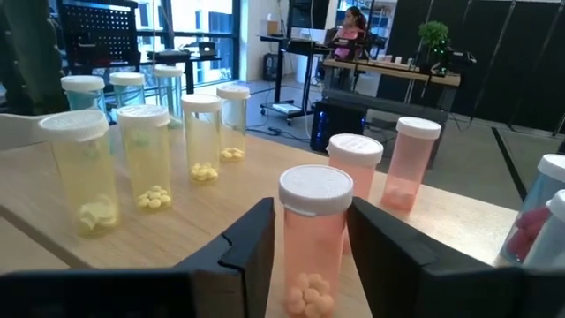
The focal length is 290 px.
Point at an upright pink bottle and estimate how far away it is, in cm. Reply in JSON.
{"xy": [315, 238], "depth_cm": 9.9}
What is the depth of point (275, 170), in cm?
24.2
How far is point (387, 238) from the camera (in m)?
0.073
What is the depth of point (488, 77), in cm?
313.7
